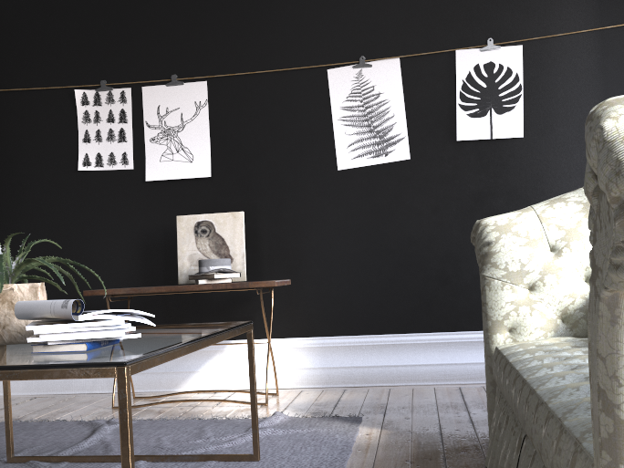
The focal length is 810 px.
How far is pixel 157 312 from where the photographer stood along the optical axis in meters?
5.41

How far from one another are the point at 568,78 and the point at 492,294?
235 cm

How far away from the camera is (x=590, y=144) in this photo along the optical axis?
1.01 m

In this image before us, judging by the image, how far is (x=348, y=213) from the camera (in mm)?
5278

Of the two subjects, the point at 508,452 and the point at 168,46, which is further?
the point at 168,46

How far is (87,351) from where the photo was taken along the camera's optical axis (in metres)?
2.10

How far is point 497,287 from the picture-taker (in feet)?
10.8

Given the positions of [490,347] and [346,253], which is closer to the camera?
[490,347]

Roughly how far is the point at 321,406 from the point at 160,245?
1.69 metres

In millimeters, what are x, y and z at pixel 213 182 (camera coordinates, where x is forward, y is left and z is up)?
(5401, 663, 347)

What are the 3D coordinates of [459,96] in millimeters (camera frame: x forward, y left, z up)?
(5205, -919, 860)

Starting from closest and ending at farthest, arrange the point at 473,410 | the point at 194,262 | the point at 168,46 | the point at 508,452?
the point at 508,452 → the point at 473,410 → the point at 194,262 → the point at 168,46

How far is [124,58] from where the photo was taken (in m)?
5.51

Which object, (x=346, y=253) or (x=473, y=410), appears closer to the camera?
(x=473, y=410)

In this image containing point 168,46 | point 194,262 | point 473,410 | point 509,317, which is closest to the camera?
point 509,317

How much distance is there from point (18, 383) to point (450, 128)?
11.1 feet

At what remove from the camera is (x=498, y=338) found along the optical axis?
3.28 metres

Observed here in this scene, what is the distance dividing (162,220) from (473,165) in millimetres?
2063

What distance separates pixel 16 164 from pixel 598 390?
5.13 m

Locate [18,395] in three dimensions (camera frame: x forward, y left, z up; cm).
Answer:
(547, 204, -112)

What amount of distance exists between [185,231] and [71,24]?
1.73 m

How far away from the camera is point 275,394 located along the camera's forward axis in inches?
194

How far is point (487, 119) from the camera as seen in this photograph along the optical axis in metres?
5.18
